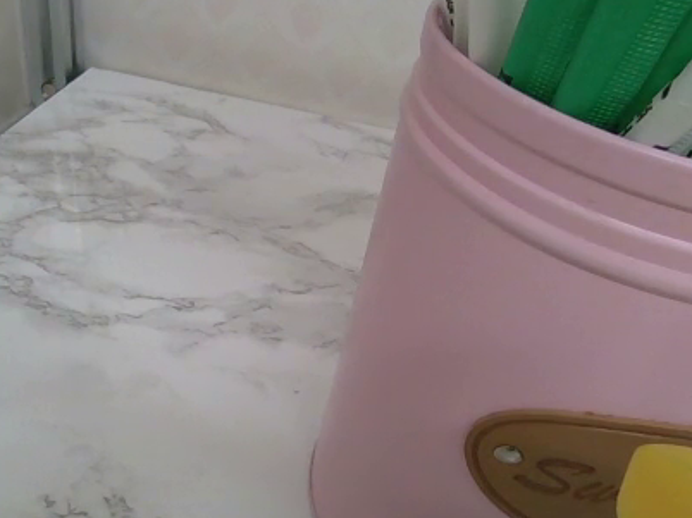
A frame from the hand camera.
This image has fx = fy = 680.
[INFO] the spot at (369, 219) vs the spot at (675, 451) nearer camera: spot at (675, 451)
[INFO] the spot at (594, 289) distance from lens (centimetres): 11.9
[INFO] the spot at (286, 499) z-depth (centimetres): 22.2
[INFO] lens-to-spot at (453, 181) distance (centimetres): 12.8
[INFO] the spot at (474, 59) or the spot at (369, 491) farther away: spot at (369, 491)
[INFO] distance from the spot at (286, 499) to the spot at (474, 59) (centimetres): 15.8
